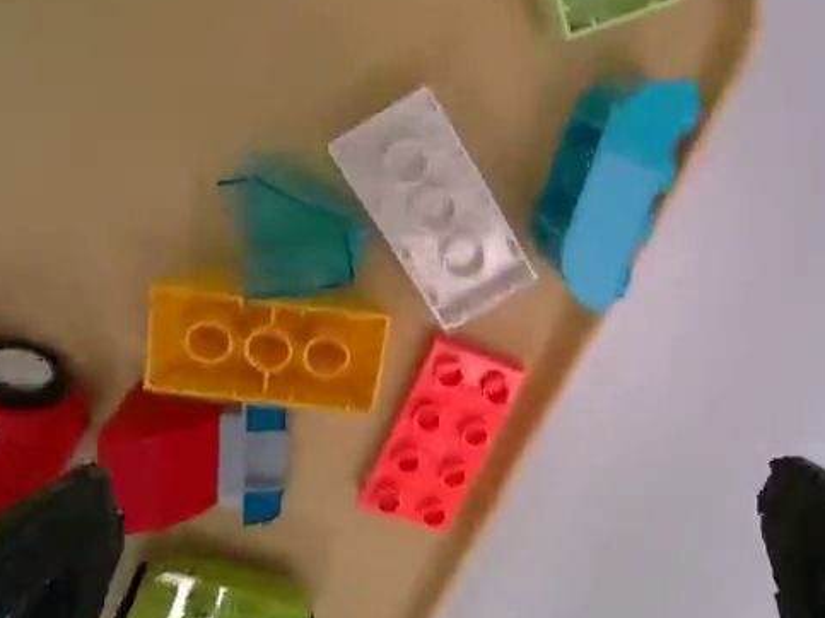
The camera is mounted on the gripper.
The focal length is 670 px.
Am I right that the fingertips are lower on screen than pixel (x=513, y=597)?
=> no
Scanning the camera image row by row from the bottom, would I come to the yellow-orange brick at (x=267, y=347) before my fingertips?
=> no
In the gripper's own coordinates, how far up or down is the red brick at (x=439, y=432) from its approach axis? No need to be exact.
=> down by 0.07m
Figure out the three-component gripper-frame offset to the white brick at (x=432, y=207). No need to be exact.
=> left by 0.00m, then up by 0.00m, then forward by 0.10m
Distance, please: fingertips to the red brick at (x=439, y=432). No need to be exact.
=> 0.12m
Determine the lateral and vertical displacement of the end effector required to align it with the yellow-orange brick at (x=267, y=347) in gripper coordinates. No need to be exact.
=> left by 0.05m, then down by 0.03m
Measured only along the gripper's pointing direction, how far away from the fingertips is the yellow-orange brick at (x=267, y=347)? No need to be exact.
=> 0.08m
